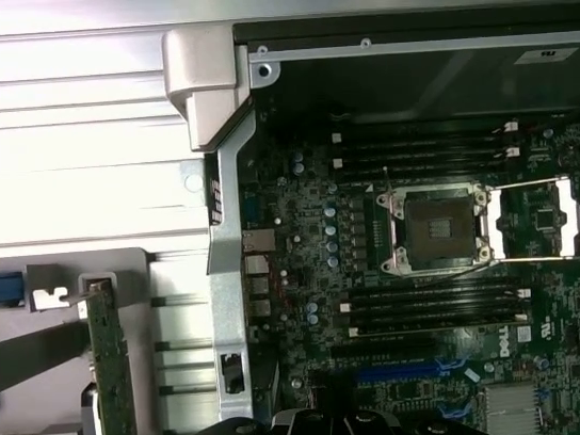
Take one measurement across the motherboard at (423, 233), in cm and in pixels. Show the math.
Actual size ≈ 24.5 cm
Opposite edges: (419, 123), (430, 413)
Size in the image = sqrt((430 - 419)^2 + (413 - 123)^2) = 290 px
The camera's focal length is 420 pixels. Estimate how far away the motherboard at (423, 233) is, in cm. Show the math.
Distance from the camera = focal length * actual size / size in the image = 420 * 24.5 / 290 = 35.5 cm
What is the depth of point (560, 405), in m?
0.36
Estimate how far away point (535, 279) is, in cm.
35.7
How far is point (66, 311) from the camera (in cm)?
36.4
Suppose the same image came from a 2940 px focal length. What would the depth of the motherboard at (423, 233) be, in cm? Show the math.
Distance from the camera = focal length * actual size / size in the image = 2940 * 24.5 / 290 = 248.4 cm
